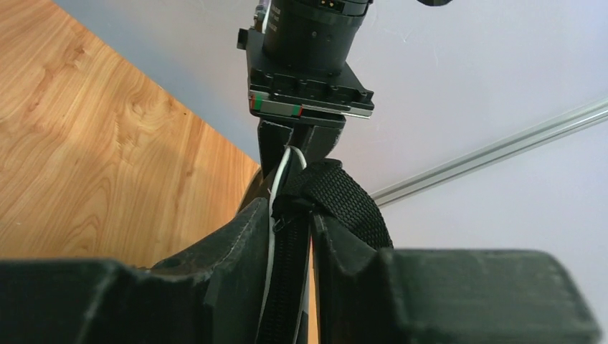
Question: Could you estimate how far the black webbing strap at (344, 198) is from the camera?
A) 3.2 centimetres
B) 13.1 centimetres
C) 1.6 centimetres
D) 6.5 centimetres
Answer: B

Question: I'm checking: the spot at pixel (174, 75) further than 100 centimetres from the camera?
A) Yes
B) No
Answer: B

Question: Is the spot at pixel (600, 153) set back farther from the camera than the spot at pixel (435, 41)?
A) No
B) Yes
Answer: B

